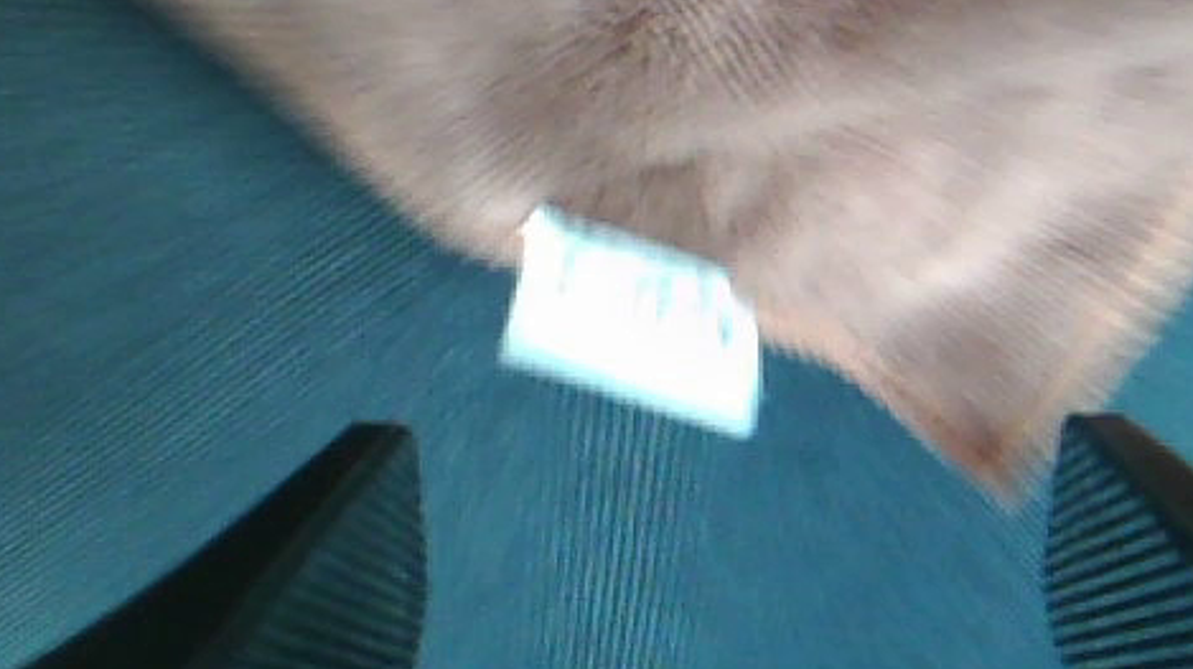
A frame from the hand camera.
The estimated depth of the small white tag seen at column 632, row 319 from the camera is 17.6 centimetres.
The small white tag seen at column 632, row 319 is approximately 3.7 centimetres in width.
